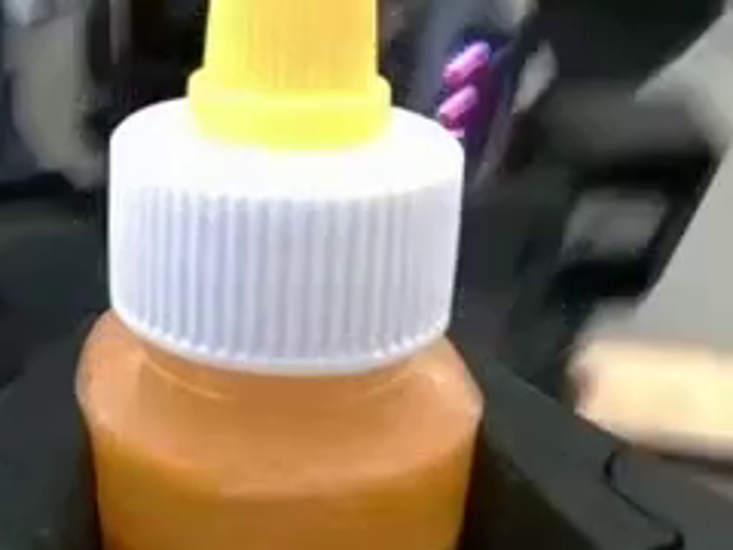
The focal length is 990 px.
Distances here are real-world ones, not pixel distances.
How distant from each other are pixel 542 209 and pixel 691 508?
0.121 metres

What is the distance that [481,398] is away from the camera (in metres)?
0.087

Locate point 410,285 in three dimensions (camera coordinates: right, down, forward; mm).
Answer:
(3, 1, 72)

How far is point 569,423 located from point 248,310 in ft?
0.100

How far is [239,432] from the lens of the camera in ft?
0.233

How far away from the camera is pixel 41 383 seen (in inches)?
3.30

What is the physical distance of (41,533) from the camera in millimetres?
62

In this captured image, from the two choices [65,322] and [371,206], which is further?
[65,322]

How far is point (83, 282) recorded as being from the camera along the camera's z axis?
0.179 meters

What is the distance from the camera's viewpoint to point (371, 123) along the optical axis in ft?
0.235

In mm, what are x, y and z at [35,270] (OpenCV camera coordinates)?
(-61, -1, 177)

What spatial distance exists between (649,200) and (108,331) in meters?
0.154

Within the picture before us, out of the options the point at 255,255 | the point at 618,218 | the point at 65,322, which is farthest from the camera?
the point at 618,218

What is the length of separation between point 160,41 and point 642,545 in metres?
0.135

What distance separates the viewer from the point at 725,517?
0.071 m

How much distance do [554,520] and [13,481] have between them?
0.120 ft

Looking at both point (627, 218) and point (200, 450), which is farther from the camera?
point (627, 218)

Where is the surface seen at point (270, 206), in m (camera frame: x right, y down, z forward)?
(-0.006, -0.005, 0.065)

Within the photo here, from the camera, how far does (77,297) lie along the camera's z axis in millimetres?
178

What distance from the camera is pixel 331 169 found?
6.8 cm

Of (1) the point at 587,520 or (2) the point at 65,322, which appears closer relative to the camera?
(1) the point at 587,520

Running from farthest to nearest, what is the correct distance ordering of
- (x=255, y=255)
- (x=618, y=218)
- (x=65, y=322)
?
(x=618, y=218) > (x=65, y=322) > (x=255, y=255)
